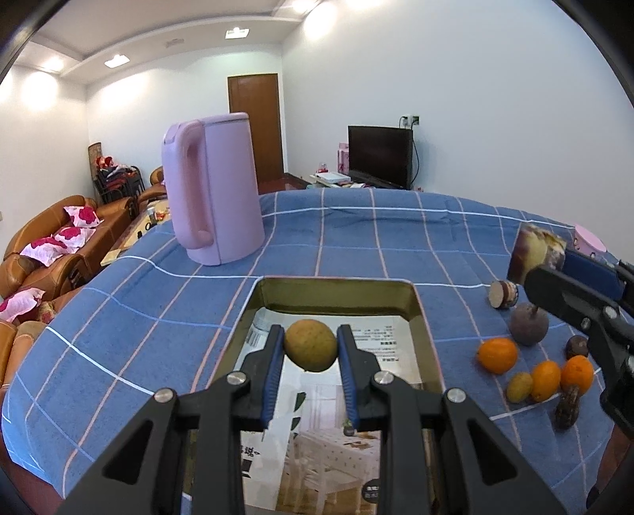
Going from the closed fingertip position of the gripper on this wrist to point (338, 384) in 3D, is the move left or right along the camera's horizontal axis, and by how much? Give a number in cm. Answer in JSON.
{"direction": "right", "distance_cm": 2.3}

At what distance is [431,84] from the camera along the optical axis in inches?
42.75

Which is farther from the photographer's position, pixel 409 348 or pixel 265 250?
pixel 265 250

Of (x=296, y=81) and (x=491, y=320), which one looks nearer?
(x=491, y=320)

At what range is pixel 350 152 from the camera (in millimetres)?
1966

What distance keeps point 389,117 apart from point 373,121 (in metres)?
0.230

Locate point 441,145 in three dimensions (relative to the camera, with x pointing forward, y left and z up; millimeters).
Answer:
(1253, -852, 814)

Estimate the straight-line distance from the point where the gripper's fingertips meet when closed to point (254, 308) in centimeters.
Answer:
10.7

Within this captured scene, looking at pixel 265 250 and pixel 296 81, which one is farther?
pixel 296 81

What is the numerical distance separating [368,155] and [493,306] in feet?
6.055

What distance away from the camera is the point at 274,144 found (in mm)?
3844

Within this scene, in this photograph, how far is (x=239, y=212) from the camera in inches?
12.91

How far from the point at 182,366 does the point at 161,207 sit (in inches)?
80.92

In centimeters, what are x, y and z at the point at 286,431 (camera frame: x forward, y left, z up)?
(14.3, 1.7, -11.3)

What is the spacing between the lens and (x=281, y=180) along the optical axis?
4.106 meters

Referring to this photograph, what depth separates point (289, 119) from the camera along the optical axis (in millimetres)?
3483

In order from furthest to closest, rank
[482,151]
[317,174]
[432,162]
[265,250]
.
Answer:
[317,174] > [432,162] > [482,151] > [265,250]

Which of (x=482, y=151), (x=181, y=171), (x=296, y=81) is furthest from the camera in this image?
(x=296, y=81)

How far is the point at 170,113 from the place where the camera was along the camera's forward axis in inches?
110.20

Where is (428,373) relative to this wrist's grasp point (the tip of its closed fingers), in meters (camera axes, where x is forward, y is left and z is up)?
(0.018, -0.086, -0.039)

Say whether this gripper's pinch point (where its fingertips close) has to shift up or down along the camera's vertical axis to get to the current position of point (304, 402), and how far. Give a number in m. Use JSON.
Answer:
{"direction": "down", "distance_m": 0.065}

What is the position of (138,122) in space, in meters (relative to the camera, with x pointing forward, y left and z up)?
(2.608, 2.758, 2.387)

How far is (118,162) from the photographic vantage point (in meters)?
2.749

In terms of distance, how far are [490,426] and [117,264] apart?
43.6 centimetres

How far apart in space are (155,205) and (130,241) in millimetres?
863

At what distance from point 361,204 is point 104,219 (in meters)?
2.978

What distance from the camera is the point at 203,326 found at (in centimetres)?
23.5
